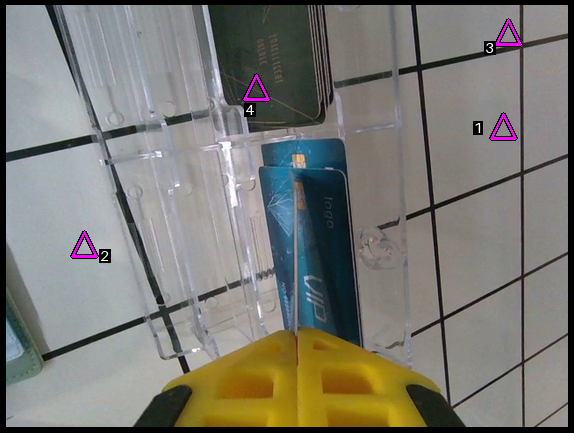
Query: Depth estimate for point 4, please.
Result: Approx. 12.0 cm.
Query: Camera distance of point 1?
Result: Approx. 27.0 cm.
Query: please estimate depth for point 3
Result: Approx. 25.2 cm.
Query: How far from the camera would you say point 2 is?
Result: Approx. 17.4 cm.
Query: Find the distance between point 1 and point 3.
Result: Approx. 6.7 cm.
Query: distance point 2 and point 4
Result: Approx. 12.1 cm.
